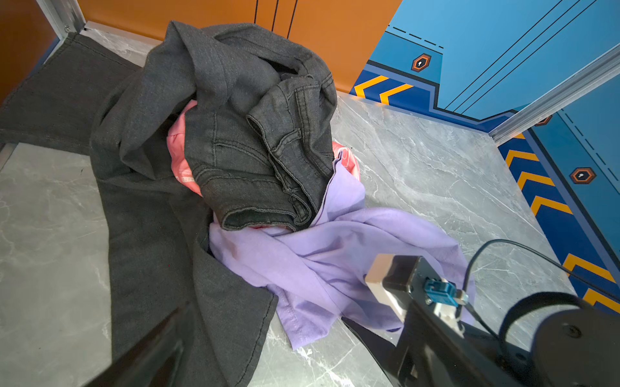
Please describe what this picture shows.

A pile of dark, purple and pink garments lies on a grey marble-patterned surface beside orange and blue panels, with part of a gripper visible at the lower right.

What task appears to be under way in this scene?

Sorting or picking up clothes

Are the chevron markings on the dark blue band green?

No, the chevron markings are yellow-orange.

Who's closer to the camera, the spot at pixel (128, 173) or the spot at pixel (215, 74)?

Of the spot at pixel (128, 173) and the spot at pixel (215, 74), nearest the camera position is the spot at pixel (215, 74).

